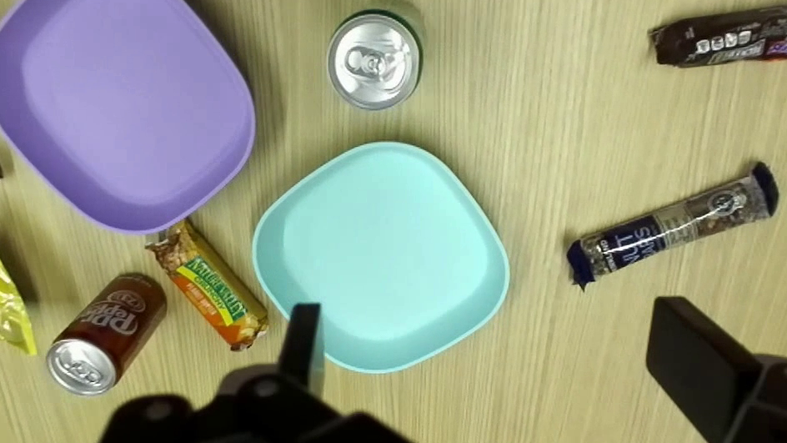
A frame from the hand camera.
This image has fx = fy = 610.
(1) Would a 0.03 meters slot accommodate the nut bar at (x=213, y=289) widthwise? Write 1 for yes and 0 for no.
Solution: 0
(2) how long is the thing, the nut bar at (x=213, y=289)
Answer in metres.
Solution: 0.119 meters
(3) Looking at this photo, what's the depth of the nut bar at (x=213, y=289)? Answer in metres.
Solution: 0.516 meters
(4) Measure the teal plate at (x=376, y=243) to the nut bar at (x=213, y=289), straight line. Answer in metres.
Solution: 0.144 meters
